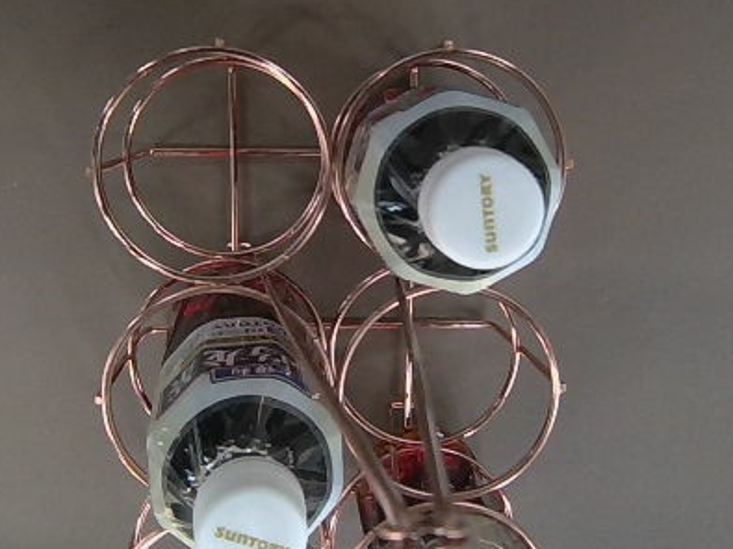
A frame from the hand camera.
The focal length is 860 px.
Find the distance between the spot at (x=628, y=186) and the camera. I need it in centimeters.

It's about 43.6 cm away.

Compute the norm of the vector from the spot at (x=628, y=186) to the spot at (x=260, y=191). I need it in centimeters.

roughly 18.5 cm

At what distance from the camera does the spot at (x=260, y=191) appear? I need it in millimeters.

Looks like 427 mm.

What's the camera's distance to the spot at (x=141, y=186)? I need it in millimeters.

Around 424 mm.

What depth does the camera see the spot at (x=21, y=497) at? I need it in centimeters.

45.3 cm from the camera.

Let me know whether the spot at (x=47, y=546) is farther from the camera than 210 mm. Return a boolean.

True

